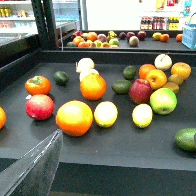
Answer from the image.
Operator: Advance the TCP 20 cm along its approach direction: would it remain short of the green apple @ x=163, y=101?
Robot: Yes
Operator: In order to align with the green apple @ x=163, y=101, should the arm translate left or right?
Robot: right
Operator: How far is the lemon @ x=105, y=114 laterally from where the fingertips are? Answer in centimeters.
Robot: 3.1 to the left
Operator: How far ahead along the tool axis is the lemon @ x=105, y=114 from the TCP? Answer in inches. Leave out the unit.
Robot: 12.3
